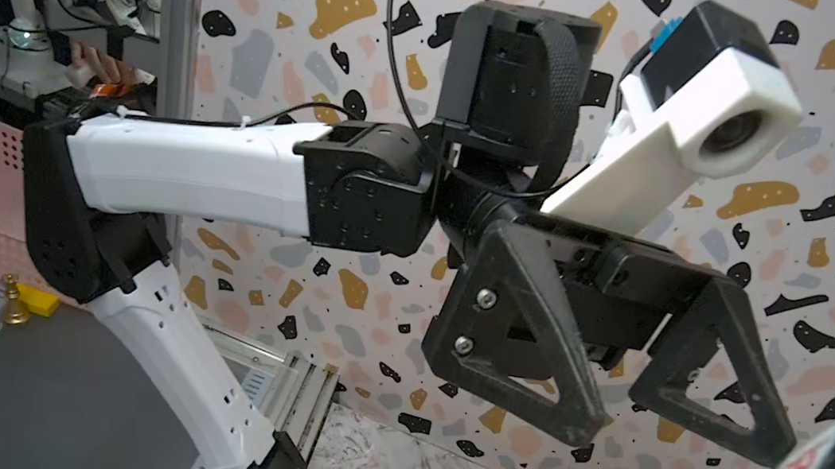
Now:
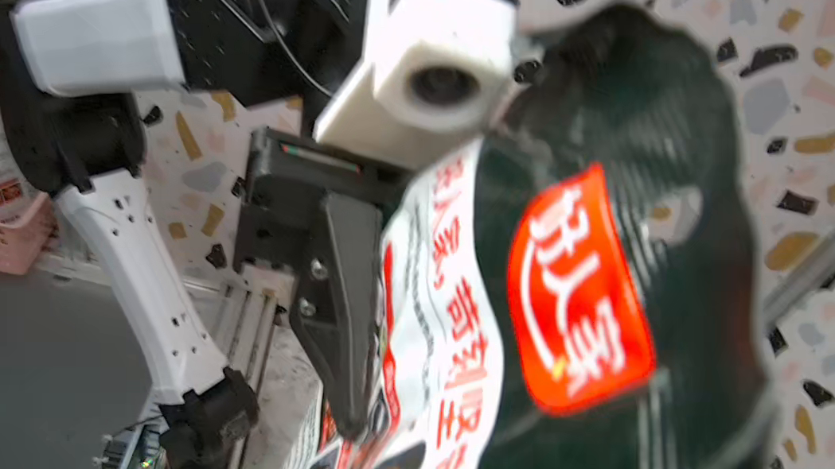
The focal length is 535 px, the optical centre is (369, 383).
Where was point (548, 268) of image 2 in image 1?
moved
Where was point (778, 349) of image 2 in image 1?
out of view
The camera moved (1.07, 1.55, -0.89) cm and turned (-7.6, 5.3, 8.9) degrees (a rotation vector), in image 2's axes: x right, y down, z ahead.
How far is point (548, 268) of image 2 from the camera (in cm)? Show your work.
In image 1: it moved, so can't triangulate
Depth ~ 9.4 cm
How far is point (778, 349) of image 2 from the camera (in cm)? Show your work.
In image 1: out of view, so can't triangulate
Depth ~ 79.0 cm
